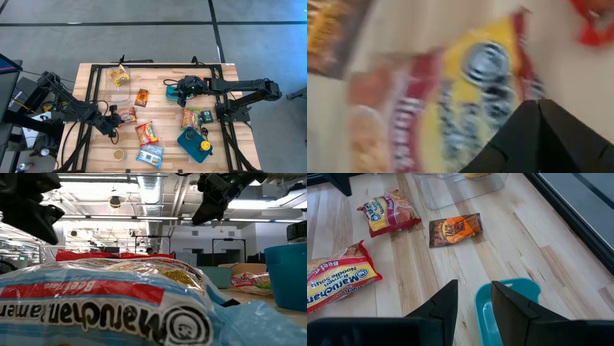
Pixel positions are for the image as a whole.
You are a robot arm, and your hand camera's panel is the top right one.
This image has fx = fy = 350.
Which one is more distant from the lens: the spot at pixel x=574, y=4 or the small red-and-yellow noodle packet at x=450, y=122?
The spot at pixel x=574, y=4
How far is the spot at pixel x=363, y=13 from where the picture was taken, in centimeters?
25.3 centimeters
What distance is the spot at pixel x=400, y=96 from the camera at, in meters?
0.175 meters
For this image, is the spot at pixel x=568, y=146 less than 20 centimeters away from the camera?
Yes
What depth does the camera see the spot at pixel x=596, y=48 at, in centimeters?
19.6 centimeters
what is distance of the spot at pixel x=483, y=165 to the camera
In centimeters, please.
6.7 centimeters
